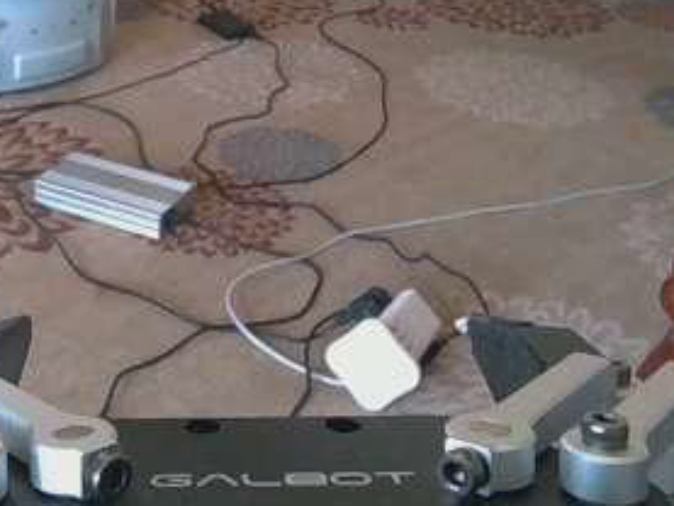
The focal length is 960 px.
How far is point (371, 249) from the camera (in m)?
1.592
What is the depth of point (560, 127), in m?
2.063
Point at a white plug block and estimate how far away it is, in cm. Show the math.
Location: (378, 356)
Edge pixels: (367, 319), (416, 386)
Size in the image = √((416 − 367)² + (386 − 319)²) = 83 px
Physical size ≈ 10.5 cm
Distance from the camera = focal length × physical size ÷ size in the image = 960 × 10.5 ÷ 83 = 121.4 cm
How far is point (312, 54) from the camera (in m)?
2.397
